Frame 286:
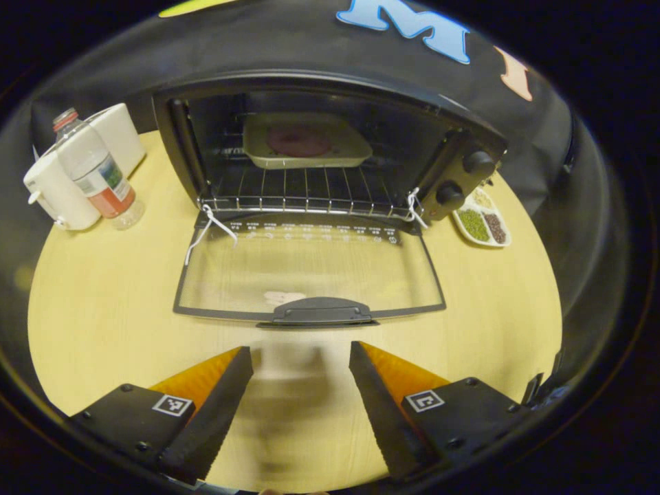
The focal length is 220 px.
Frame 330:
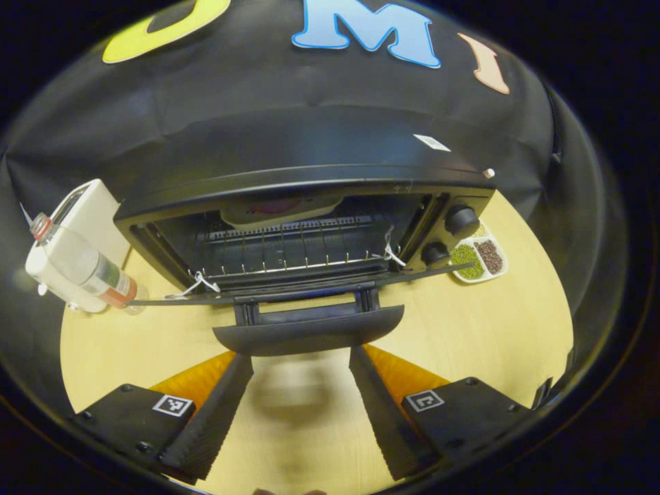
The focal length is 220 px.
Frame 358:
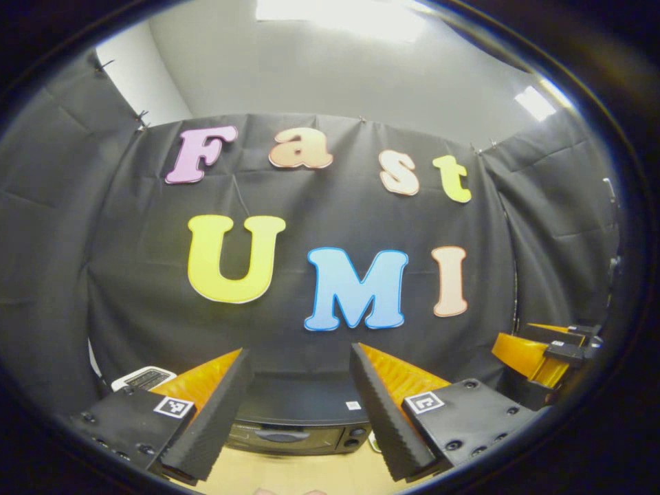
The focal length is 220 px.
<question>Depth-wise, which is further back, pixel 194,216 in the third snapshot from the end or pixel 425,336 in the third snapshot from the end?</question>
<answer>pixel 194,216 in the third snapshot from the end</answer>
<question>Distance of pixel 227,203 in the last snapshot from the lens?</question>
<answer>73.4 centimetres</answer>
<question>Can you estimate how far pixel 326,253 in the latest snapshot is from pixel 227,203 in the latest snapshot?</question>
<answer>41.9 centimetres</answer>
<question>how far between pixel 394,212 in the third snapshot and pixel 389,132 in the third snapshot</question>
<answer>50.2 centimetres</answer>
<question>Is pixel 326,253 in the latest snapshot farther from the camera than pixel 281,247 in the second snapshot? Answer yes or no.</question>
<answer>yes</answer>
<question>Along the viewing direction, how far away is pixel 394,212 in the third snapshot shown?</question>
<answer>81.5 centimetres</answer>
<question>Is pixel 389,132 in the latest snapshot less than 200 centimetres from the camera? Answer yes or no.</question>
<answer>yes</answer>
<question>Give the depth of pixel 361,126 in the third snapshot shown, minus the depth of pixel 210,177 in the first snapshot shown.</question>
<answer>71.3 centimetres</answer>
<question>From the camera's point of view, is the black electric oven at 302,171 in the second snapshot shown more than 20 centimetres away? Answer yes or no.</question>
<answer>no</answer>
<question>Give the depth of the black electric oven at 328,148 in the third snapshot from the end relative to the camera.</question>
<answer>25.8 centimetres</answer>
